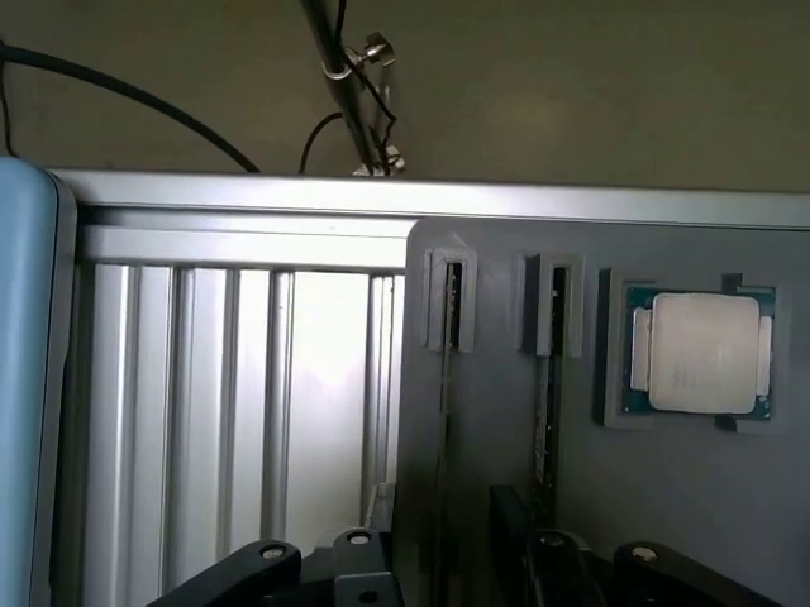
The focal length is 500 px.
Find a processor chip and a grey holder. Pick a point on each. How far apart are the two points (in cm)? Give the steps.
Processor chip: pixel (703, 353), depth ≈ 17.4 cm
Grey holder: pixel (709, 507), depth ≈ 18.7 cm
Difference in the image plane ≈ 6.1 cm
Depth difference = 18.7 - 17.4 = 1.3 cm
Total distance = √(difference in the image plane² + depth difference²) = √(6.1² + 1.3²) = 6.2 cm
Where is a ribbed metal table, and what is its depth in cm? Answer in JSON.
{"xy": [229, 419], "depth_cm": 20.2}
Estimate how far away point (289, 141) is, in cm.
105.1
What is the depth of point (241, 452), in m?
0.200
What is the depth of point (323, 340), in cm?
20.1
